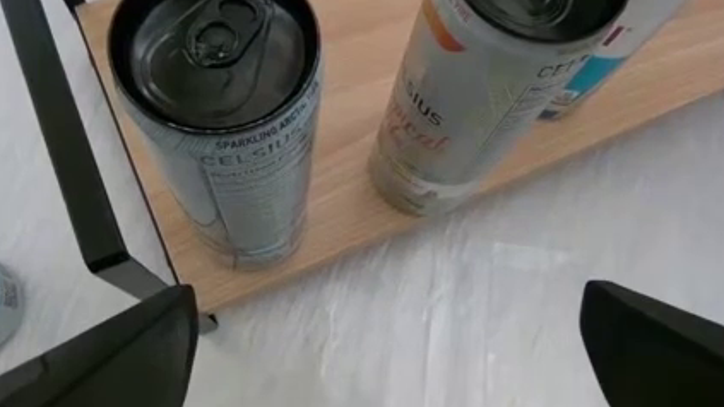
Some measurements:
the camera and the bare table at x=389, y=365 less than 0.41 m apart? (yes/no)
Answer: Yes
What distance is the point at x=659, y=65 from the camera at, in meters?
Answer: Close to 0.349 m.
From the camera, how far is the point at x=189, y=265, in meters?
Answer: Around 0.280 m.
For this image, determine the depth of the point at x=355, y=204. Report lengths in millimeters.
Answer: I'd estimate 292 mm.
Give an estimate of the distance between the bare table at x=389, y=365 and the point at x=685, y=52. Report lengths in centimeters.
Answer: ~26.2 cm
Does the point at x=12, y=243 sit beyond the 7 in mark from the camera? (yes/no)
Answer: Yes
